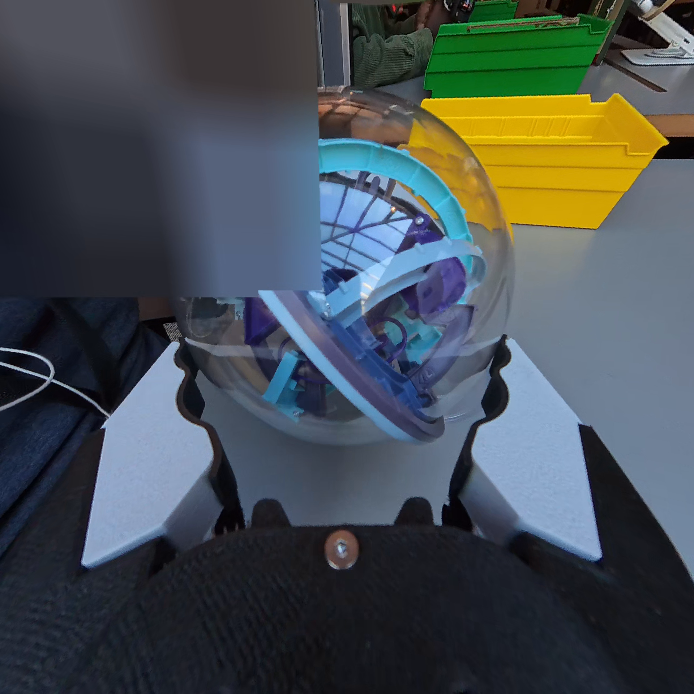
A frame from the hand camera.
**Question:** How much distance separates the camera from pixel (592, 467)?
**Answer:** approx. 6.8 centimeters

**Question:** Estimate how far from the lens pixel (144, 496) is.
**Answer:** approx. 6.2 centimeters

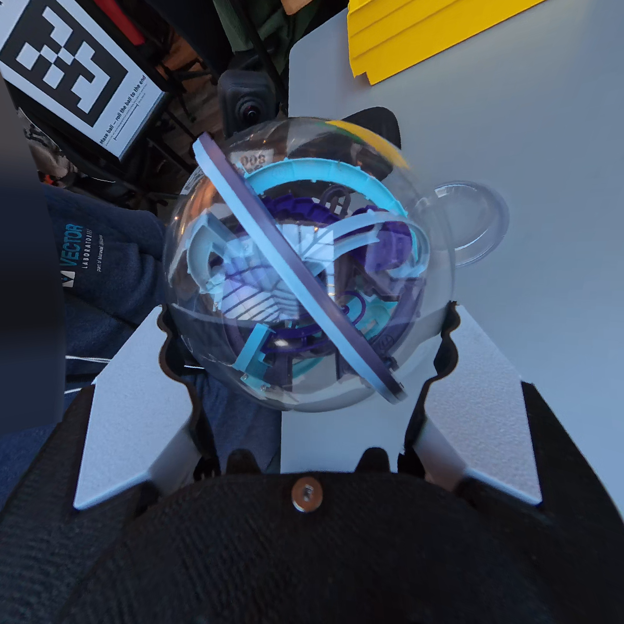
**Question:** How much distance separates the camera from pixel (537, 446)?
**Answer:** approx. 6.2 centimeters

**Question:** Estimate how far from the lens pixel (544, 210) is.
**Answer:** approx. 26.1 centimeters

